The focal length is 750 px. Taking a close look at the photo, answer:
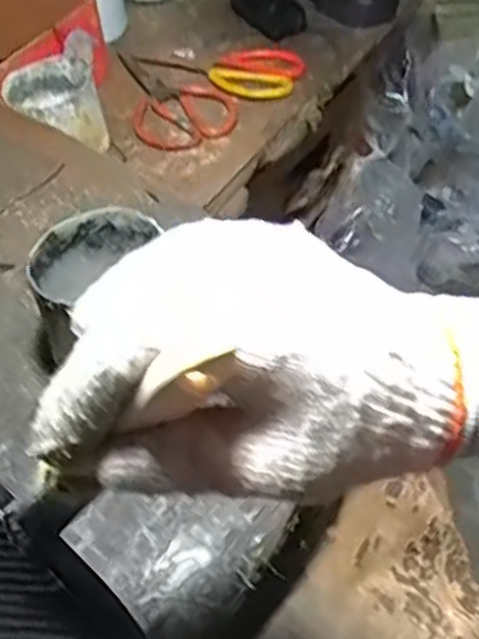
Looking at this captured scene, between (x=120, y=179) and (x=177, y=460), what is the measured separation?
50.3 cm

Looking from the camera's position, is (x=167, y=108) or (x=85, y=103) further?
(x=167, y=108)

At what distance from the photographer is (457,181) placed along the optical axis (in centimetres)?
141.8

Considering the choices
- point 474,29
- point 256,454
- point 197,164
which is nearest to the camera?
point 256,454

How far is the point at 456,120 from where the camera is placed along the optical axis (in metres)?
1.18

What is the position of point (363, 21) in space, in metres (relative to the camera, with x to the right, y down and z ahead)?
(0.153, -0.366, 0.944)

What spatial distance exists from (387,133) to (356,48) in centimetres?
24.5

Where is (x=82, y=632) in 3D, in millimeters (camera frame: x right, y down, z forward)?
(-61, 122, 288)

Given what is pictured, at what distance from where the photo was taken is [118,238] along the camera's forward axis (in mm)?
536

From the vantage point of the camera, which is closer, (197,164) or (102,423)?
(102,423)

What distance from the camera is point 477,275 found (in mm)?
1344

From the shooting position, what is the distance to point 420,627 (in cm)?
50.0

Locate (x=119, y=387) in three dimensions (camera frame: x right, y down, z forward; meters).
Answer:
(-0.036, 0.021, 0.227)

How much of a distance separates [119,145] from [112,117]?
0.228 feet

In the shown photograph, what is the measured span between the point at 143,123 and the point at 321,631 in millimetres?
560

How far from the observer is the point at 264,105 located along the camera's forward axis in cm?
81.9

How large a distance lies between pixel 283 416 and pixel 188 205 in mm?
490

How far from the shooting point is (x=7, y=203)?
67.4 cm

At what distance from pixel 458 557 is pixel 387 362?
385 millimetres

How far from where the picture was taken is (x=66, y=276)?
524mm

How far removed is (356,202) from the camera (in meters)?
1.08

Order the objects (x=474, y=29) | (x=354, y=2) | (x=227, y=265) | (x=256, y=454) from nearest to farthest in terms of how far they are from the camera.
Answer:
(x=256, y=454) → (x=227, y=265) → (x=354, y=2) → (x=474, y=29)

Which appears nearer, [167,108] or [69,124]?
[69,124]
